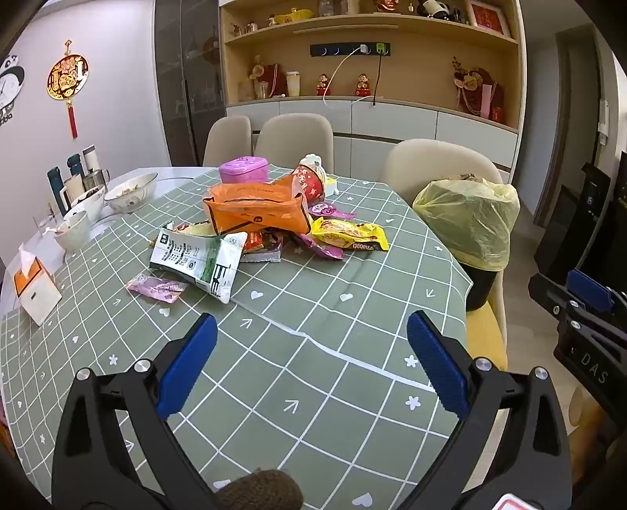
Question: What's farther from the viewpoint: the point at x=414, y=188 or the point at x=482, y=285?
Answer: point at x=414, y=188

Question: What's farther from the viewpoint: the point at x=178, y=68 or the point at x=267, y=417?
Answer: point at x=178, y=68

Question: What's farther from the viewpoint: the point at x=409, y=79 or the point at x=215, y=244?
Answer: point at x=409, y=79

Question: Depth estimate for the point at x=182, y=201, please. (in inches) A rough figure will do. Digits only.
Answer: 21

